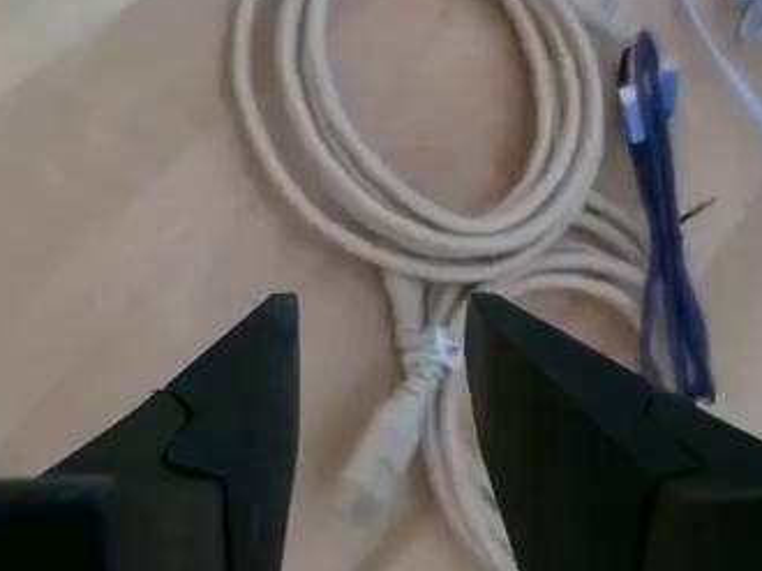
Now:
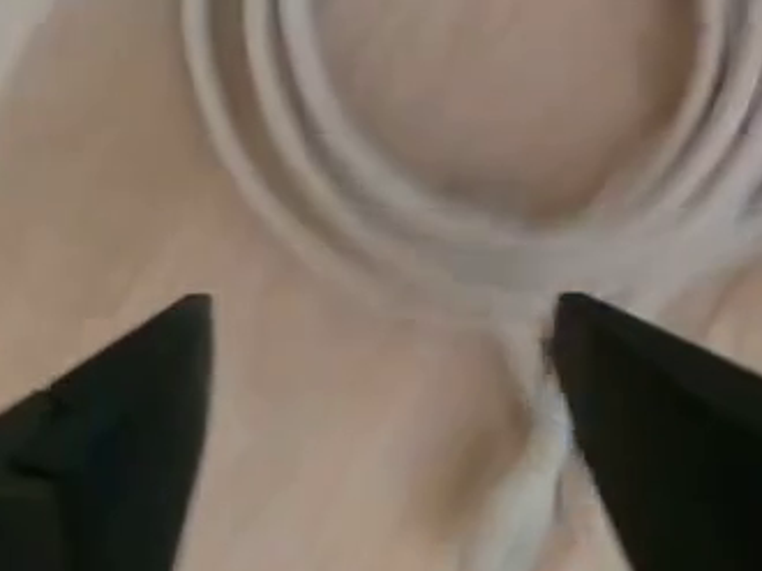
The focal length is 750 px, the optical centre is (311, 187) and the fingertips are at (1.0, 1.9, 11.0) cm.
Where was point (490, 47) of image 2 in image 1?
[415, 101]
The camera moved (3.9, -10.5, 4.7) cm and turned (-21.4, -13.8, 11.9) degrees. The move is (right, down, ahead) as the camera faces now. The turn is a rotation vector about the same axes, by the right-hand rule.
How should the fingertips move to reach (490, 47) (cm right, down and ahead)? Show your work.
In image 1: (415, 101)
Lens distortion: small
With the camera's turn undone = (415, 101) rotated by (21.4, 13.8, -11.9) degrees = (580, -274)
Shift in y = -274 - 47 = -321 px
Pixels from centre = -274 - 187 = -461 px
Depth = (focal length * move down - pixels from centre * move ahead) / shift = (750 * (-10.5) - (-461) * 4.7) / (-321) = (-7875 - (-2166.7)) / (-321) = -5708.3 / (-321) = 17.8 cm
Right of the camera = (x - centre x) * depth / focal length = (490 - 311) * 17.8 / 750 = 4.2 cm
Down from the camera = (y - centre y) * depth / focal length = (47 - 187) * 17.8 / 750 = -3.3 cm
Offset = (right, down, depth) - fingertips = (4.2, -3.3, 17.8) - (1.0, 1.9, 11.0) = (3.2, -5.2, 6.8) cm
Would the fingertips close on that exact spot? no
